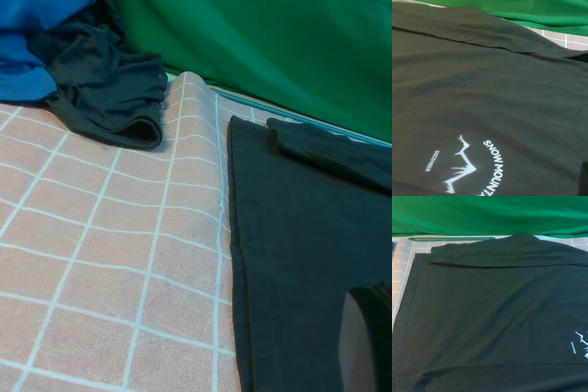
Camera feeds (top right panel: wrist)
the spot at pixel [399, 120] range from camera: 35 cm
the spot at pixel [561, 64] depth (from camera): 49 cm
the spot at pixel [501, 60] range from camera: 48 cm
